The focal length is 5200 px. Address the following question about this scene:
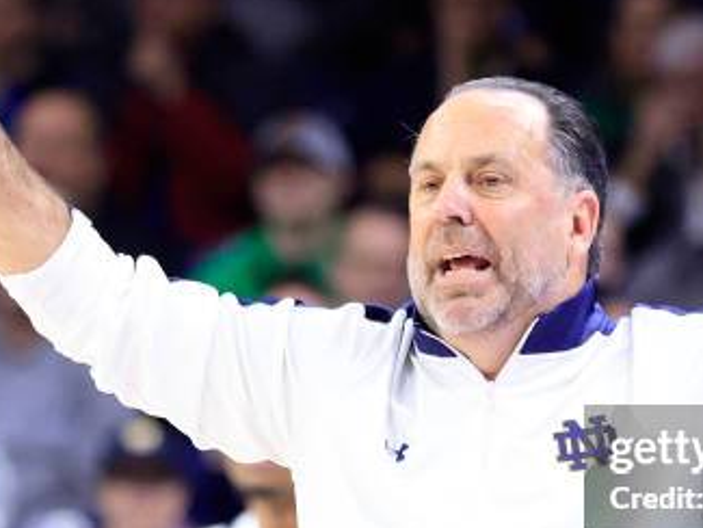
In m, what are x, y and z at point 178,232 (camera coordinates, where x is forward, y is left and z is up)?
(15.04, 0.50, 0.09)

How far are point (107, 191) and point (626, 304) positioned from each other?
248cm

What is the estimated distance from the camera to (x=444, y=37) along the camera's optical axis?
1534 cm

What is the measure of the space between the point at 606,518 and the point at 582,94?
27.5ft

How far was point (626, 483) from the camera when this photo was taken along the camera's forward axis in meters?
6.84

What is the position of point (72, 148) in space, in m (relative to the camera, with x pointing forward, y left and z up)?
(14.74, 0.79, 0.33)

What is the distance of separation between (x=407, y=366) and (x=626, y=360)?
0.32 meters

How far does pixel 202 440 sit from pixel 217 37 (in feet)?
29.5

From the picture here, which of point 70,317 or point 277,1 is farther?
point 277,1

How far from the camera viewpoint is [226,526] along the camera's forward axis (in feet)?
37.6

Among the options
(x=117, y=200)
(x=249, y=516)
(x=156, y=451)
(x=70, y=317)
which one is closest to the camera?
(x=70, y=317)

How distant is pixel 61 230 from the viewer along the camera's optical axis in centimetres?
683

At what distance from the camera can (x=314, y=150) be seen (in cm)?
1417

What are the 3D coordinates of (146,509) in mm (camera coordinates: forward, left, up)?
(12305, 486, -581)

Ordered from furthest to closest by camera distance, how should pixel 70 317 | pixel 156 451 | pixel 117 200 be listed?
pixel 117 200, pixel 156 451, pixel 70 317

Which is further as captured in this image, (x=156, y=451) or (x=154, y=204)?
(x=154, y=204)

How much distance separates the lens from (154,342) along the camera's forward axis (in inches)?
275

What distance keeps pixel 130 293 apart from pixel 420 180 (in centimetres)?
42

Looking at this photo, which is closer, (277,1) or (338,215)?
(338,215)

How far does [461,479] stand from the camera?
6859 millimetres

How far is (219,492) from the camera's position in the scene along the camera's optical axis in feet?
42.4

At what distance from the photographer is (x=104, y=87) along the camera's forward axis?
15941mm

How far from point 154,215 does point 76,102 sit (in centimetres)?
46
